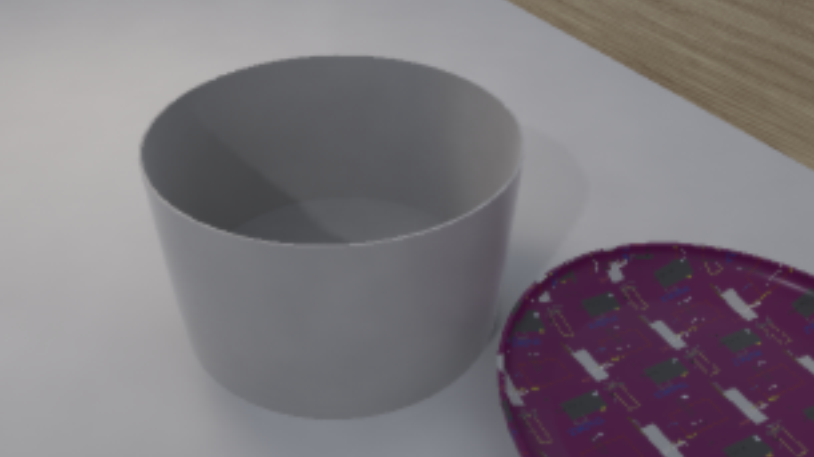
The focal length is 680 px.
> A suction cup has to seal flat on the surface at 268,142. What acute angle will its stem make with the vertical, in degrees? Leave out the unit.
89
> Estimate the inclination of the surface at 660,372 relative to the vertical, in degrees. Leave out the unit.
90
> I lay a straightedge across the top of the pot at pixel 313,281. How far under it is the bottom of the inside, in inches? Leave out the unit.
4.9
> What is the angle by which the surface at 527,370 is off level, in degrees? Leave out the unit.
25
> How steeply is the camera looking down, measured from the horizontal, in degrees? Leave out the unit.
37
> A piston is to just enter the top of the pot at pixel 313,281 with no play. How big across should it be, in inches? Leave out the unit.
8.9
